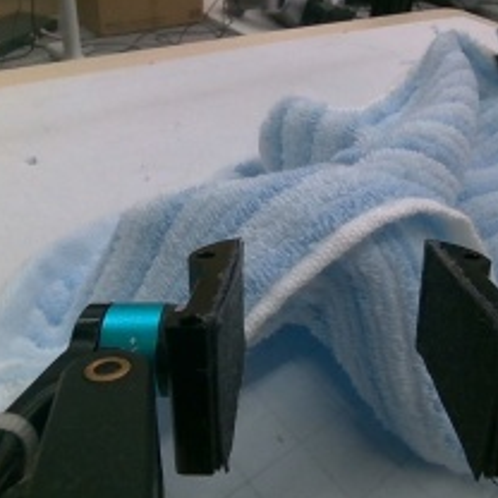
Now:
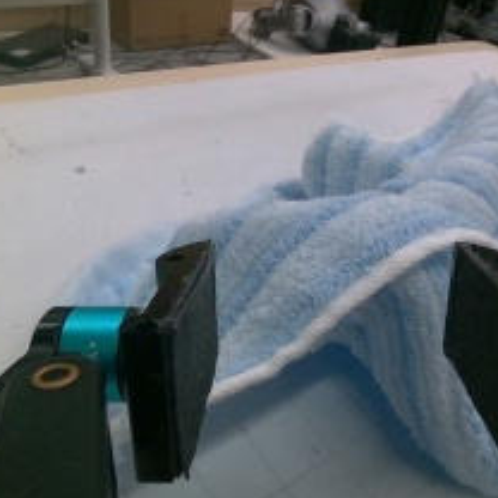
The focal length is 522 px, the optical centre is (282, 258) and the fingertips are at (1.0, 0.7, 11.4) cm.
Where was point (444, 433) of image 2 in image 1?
[407, 412]
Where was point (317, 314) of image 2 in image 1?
[260, 299]
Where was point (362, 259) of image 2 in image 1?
[306, 237]
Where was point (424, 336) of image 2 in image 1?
[381, 314]
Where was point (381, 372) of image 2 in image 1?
[342, 352]
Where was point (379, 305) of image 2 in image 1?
[334, 283]
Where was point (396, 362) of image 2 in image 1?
[355, 342]
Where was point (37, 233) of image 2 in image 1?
out of view
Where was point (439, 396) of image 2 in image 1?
[399, 375]
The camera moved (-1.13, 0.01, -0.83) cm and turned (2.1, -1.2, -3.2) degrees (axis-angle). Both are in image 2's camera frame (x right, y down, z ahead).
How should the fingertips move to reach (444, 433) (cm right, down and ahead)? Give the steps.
Match in image 1: (407, 412)
Lens distortion: small
Without the rotation = (407, 412) rotated by (-2.1, 1.2, 3.2) degrees = (411, 441)
Parallax in x = 411 - 444 = -33 px
Pixels from centre = 411 - 282 = 129 px
Depth = (focal length · move right - pixels from centre · move ahead) / parallax = (522 · (-1.13) - 129 · (-0.83)) / (-33) = (-589.86 - (-107.07)) / (-33) = -482.79 / (-33) = 14.6 cm
Right of the camera = (x - centre x) · depth / focal length = (444 - 282) · 14.6 / 522 = 4.5 cm
Down from the camera = (y - centre y) · depth / focal length = (433 - 258) · 14.6 / 522 = 4.9 cm
From the fingertips = (right, down, depth) - fingertips = (4.5, 4.9, 14.6) - (1.0, 0.7, 11.4) = (3.5, 4.2, 3.2) cm
If I closed now, would that point be between the fingertips? no
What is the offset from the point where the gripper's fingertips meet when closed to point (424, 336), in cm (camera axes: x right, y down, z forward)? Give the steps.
Match in image 1: (381, 314)
Lens distortion: small
Without the rotation = (381, 314) rotated by (-2.1, 1.2, 3.2) degrees = (389, 340)
Parallax in x = 389 - 424 = -35 px
Pixels from centre = 389 - 282 = 107 px
Depth = (focal length · move right - pixels from centre · move ahead) / parallax = (522 · (-1.13) - 107 · (-0.83)) / (-35) = (-589.86 - (-88.81)) / (-35) = -501.05 / (-35) = 14.3 cm
Right of the camera = (x - centre x) · depth / focal length = (424 - 282) · 14.3 / 522 = 3.9 cm
Down from the camera = (y - centre y) · depth / focal length = (336 - 258) · 14.3 / 522 = 2.1 cm
From the fingertips = (right, down, depth) - fingertips = (3.9, 2.1, 14.3) - (1.0, 0.7, 11.4) = (2.9, 1.4, 2.9) cm
If I closed now, would that point be between the fingertips? no
